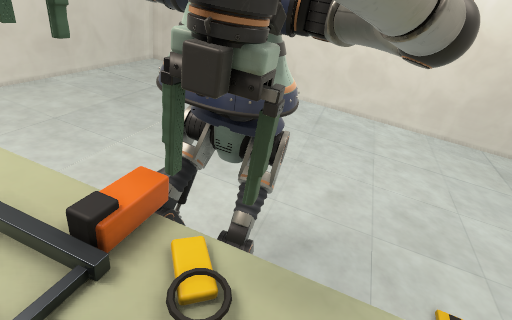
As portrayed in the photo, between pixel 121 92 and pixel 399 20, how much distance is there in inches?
119.99

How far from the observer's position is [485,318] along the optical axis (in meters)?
1.310

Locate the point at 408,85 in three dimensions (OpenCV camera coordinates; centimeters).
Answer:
(170.6, -83.3, 321.7)

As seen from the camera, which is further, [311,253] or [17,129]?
[17,129]

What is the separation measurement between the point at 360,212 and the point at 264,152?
1754 mm

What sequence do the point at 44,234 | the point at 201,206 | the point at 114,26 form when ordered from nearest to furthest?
the point at 44,234 < the point at 201,206 < the point at 114,26

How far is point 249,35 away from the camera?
20.5cm

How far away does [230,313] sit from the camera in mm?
358

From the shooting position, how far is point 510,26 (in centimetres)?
271.4

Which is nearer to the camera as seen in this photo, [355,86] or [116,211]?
[116,211]

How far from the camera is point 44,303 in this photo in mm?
313

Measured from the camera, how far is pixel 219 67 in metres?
0.201

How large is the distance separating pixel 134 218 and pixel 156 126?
2080 millimetres

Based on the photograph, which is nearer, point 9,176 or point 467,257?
point 9,176

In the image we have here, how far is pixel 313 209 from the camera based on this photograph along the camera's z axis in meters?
1.783

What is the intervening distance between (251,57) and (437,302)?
5.235ft

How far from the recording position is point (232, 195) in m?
1.763

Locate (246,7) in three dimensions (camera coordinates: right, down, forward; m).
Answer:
(-0.006, -0.101, 0.191)

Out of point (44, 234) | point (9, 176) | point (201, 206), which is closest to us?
point (44, 234)

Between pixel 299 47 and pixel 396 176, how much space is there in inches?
76.82

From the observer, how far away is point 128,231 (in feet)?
1.397

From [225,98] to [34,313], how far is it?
492mm

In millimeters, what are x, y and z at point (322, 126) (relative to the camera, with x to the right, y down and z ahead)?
(702, -353, 3033)
